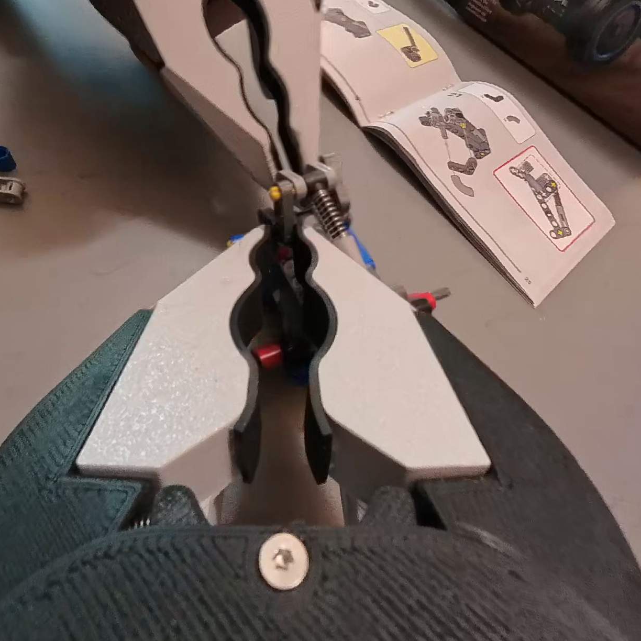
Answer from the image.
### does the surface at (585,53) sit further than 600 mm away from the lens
No.

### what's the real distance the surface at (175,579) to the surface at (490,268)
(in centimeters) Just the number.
21.2

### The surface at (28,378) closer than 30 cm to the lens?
Yes.

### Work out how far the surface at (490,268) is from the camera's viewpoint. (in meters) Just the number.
0.226

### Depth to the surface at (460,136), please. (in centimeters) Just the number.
24.2

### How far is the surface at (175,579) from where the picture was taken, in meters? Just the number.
0.051

